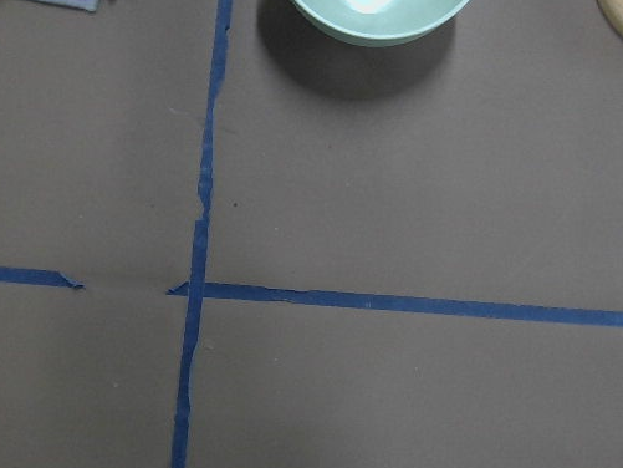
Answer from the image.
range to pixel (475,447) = 371 millimeters
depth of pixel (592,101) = 389 millimeters
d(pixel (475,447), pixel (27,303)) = 303 millimeters
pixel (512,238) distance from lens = 382 millimeters
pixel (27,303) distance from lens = 371 millimeters
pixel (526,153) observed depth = 386 millimeters
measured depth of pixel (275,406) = 371 millimeters
